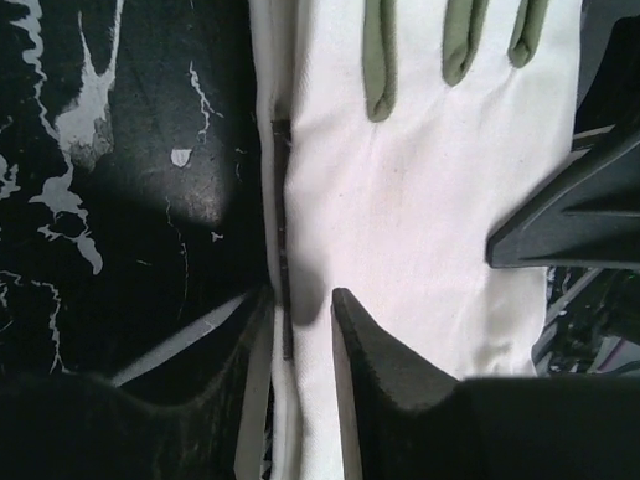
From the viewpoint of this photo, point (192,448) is 5 cm away.
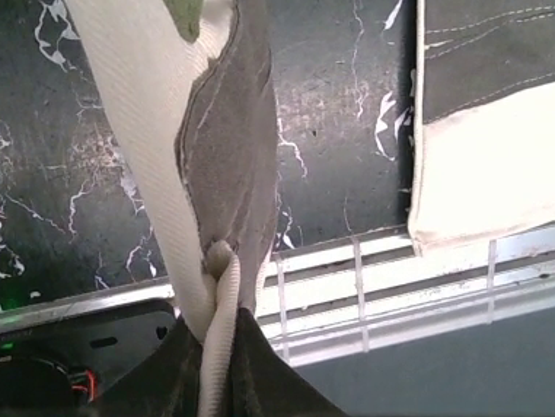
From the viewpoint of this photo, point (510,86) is 32 cm away.
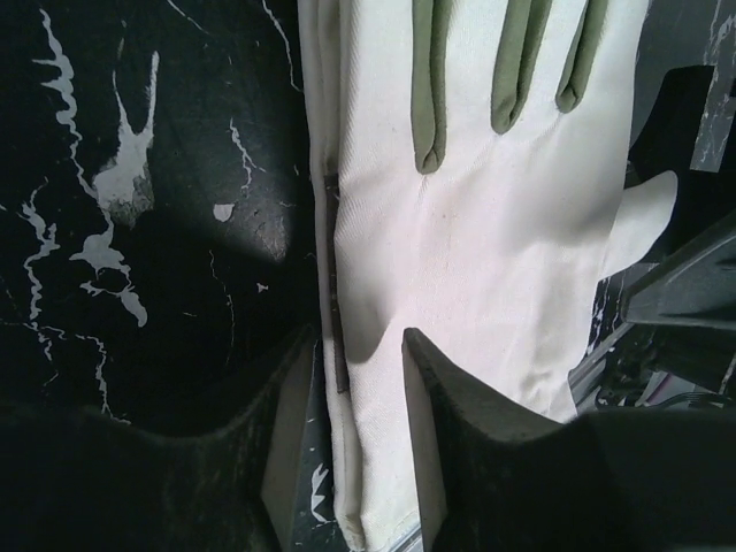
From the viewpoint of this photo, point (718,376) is 38 cm away.
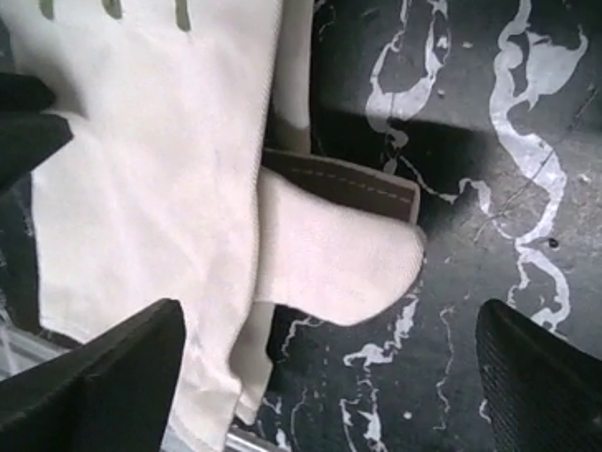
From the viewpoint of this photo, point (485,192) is 20 cm away.
